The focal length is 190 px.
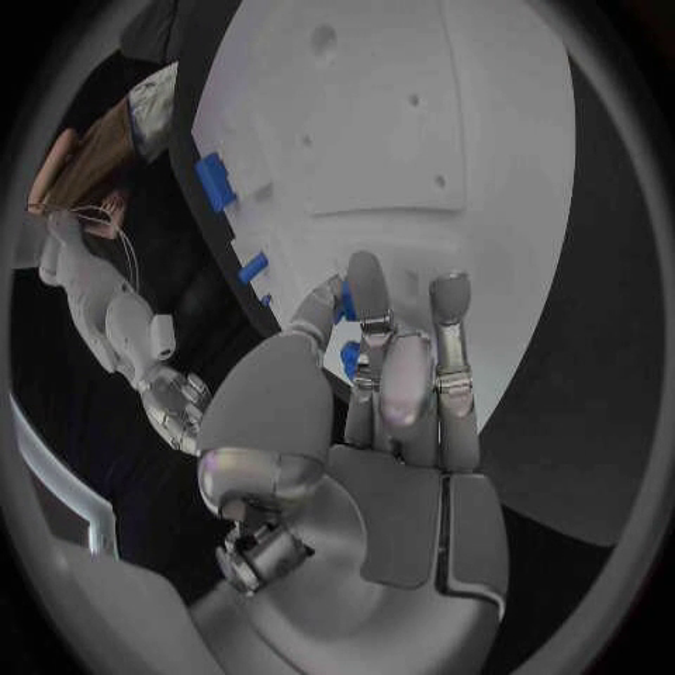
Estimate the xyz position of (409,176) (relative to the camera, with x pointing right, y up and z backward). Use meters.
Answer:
(0.034, 0.065, -0.081)

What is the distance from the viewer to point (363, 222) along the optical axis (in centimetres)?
11.7

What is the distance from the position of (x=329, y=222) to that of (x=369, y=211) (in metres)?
0.034

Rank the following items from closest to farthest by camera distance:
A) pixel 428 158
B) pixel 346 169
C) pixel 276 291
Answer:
1. pixel 428 158
2. pixel 346 169
3. pixel 276 291

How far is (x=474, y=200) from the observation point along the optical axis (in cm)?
7.2

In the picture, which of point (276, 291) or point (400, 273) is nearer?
point (400, 273)

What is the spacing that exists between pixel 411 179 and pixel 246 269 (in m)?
0.182

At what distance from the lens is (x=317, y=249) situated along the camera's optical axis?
156mm

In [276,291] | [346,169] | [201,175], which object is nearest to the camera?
[346,169]

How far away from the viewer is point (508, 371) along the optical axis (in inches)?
4.20

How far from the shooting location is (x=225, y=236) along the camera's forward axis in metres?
0.285

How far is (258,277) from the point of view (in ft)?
0.882

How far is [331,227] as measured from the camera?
0.440 feet

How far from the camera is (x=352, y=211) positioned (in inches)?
4.60

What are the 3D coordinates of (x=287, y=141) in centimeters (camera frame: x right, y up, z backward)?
(-3.9, 11.3, -10.7)

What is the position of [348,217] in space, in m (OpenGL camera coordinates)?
(0.004, 0.066, -0.121)

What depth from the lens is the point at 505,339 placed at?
98mm

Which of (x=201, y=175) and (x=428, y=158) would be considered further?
(x=201, y=175)

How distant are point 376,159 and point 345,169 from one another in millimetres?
21

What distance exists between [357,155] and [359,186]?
0.015 m

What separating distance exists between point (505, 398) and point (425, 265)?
0.112 m

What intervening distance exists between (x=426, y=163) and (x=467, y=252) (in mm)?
43
